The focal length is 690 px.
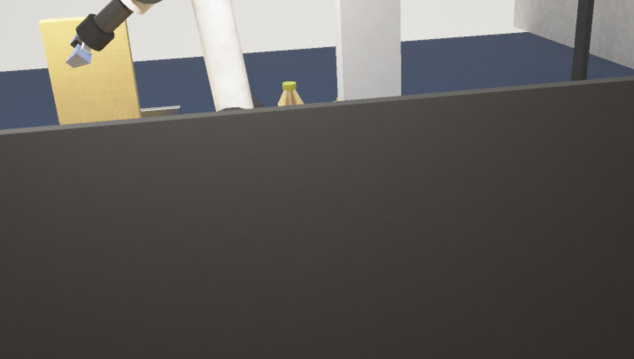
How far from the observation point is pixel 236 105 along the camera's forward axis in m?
1.256

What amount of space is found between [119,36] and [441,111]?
2064mm

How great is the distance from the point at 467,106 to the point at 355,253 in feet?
0.856

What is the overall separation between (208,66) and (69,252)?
455 mm

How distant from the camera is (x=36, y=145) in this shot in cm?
86.5

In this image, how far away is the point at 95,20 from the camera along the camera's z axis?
124.4cm

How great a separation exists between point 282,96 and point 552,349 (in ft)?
2.525

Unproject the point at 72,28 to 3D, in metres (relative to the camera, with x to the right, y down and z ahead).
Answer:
(-0.944, -0.581, 2.660)

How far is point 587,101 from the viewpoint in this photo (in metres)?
0.939

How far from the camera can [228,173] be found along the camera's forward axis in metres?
0.912

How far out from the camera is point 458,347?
107.3cm

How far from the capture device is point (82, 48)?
1.236 meters

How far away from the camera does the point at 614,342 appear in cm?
111.1

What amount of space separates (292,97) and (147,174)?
0.658m

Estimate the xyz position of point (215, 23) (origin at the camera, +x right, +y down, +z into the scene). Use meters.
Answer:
(-0.177, -0.272, 1.198)

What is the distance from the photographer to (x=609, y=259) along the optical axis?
1046 mm

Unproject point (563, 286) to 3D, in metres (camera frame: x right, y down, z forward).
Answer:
(0.382, 0.166, 1.054)

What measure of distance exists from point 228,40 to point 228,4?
61 millimetres
